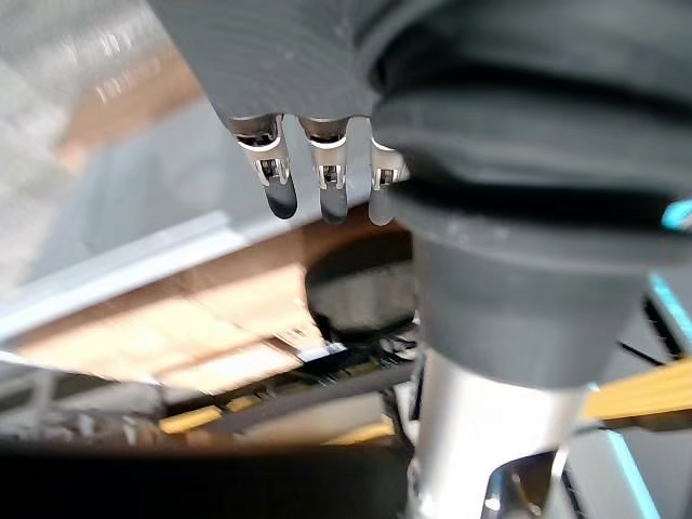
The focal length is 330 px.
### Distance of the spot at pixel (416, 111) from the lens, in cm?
6.0

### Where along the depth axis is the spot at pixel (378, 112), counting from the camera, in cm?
7.0

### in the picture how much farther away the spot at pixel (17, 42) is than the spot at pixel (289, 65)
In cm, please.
47.0

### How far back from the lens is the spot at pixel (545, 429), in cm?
6.4

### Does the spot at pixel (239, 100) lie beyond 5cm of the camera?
yes

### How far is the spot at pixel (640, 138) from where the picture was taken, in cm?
4.8

